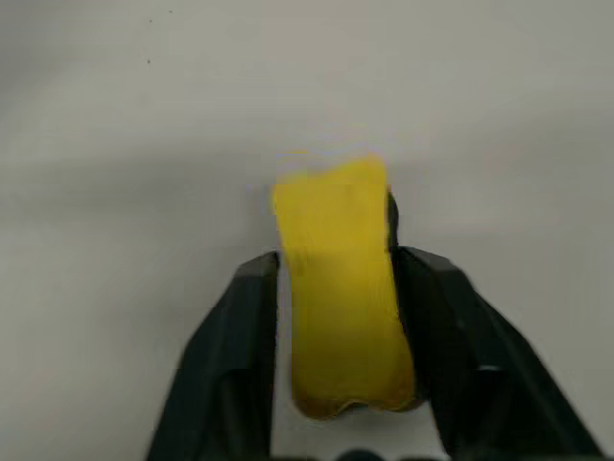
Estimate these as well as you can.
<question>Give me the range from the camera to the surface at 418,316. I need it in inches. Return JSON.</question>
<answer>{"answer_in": 3.3}</answer>
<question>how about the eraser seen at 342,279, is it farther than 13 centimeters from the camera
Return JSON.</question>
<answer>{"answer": false}</answer>
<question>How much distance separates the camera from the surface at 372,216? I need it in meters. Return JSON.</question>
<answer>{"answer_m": 0.094}</answer>
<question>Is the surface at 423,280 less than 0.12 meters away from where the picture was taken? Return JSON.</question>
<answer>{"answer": true}</answer>
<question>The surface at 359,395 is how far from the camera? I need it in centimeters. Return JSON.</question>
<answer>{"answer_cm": 7.8}</answer>
